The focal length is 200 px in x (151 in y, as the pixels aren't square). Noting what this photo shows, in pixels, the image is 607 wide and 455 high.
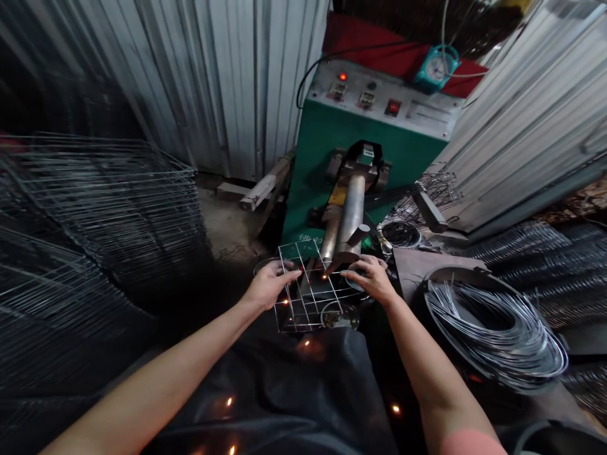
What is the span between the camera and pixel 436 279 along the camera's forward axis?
0.664 metres

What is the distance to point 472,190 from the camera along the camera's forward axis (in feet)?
3.956

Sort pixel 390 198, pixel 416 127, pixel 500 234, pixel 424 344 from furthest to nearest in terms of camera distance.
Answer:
pixel 500 234 > pixel 390 198 > pixel 416 127 > pixel 424 344

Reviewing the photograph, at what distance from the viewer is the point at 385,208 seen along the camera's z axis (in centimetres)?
64.1

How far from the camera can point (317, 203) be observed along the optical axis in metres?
0.682

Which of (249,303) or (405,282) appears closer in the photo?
(249,303)

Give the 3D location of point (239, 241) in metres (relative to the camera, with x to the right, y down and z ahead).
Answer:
(-0.376, 0.111, 1.294)

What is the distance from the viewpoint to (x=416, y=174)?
1.687ft

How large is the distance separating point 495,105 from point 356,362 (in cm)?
135.0

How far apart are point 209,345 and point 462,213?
1.831 metres

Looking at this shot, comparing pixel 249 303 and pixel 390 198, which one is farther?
pixel 390 198

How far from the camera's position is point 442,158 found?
1.010 m

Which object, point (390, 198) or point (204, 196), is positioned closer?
point (390, 198)

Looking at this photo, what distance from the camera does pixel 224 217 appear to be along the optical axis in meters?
1.530

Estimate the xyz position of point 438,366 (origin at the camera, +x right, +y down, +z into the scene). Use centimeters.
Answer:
(20.4, 28.3, 27.0)

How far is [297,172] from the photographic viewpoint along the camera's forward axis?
1.974ft

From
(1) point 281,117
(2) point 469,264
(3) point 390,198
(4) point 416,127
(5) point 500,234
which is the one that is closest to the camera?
(4) point 416,127

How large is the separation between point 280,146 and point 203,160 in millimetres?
527

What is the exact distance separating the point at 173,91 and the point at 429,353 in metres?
1.555

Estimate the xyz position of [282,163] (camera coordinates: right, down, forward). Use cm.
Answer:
(-5.3, -23.3, 57.0)

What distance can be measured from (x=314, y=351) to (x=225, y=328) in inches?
11.44

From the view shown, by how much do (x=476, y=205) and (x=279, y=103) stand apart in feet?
4.982

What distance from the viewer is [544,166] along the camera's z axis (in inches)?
38.16
